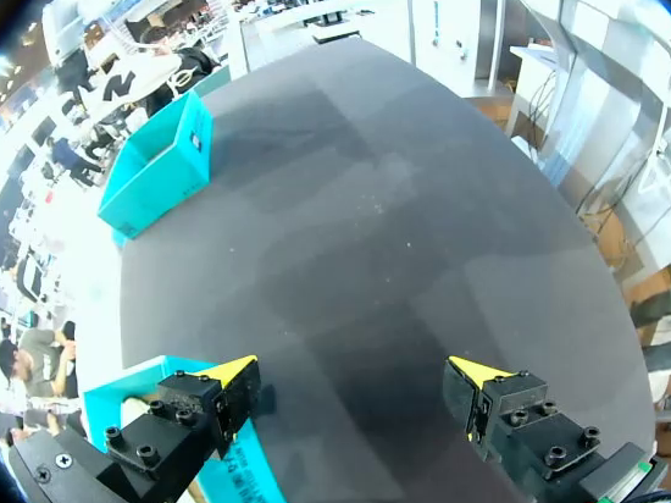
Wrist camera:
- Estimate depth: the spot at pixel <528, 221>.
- 33.7 centimeters
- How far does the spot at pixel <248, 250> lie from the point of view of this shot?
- 42.9 centimeters
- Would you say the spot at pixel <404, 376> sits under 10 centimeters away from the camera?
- No
